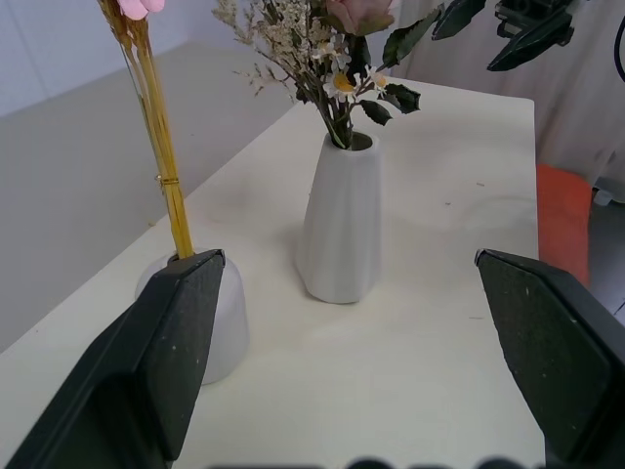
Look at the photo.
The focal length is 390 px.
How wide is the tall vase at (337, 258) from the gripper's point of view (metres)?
0.059 m.
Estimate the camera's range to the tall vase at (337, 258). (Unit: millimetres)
303 mm.
